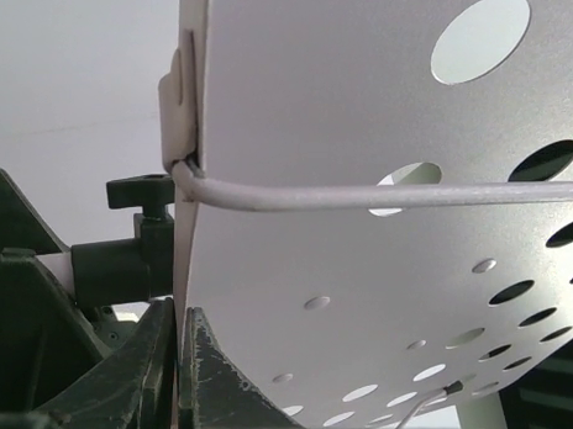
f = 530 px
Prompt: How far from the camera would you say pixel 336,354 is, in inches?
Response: 8.4

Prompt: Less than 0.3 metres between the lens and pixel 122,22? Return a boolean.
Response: false

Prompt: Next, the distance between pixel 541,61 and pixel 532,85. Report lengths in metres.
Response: 0.007

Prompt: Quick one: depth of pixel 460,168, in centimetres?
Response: 14.7

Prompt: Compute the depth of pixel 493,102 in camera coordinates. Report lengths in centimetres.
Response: 13.3

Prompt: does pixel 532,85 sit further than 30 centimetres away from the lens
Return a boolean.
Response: false

